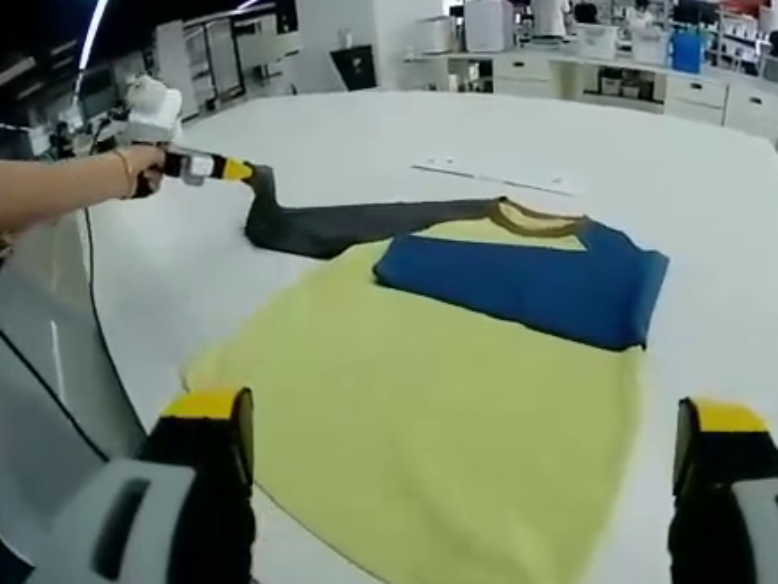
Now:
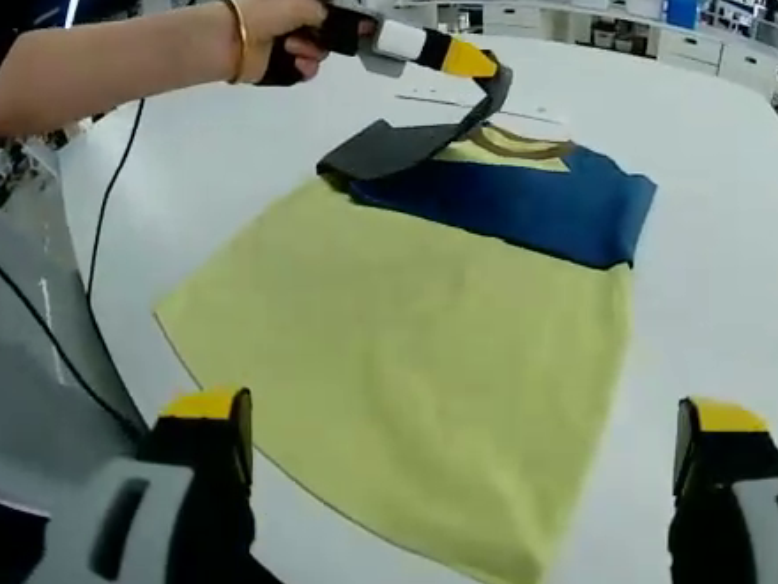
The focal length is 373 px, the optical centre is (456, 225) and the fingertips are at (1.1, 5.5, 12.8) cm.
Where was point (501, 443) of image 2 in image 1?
[518, 514]
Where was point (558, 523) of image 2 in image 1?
[574, 583]
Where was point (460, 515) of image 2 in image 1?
[482, 576]
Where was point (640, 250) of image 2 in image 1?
[653, 329]
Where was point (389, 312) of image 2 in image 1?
[412, 395]
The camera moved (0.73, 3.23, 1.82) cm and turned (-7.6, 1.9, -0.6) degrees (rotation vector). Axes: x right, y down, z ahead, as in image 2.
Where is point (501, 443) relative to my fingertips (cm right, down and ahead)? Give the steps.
Match in image 1: (518, 514)
Lens distortion: too large to triangulate
Depth ~ 18.1 cm
Right of the camera ~ 2.5 cm
Down from the camera ~ 12.1 cm
Offset = (right, down, depth) - fingertips = (2.5, 12.1, 18.1) - (1.1, 5.5, 12.8) = (1.4, 6.6, 5.3) cm
Between the fingers? no
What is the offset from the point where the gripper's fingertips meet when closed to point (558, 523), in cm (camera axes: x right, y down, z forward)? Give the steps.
Match in image 1: (574, 583)
Lens distortion: too large to triangulate
Depth ~ 14.0 cm
Right of the camera ~ 5.3 cm
Down from the camera ~ 15.3 cm
Offset = (right, down, depth) - fingertips = (5.3, 15.3, 14.0) - (1.1, 5.5, 12.8) = (4.2, 9.8, 1.2) cm
Between the fingers? no
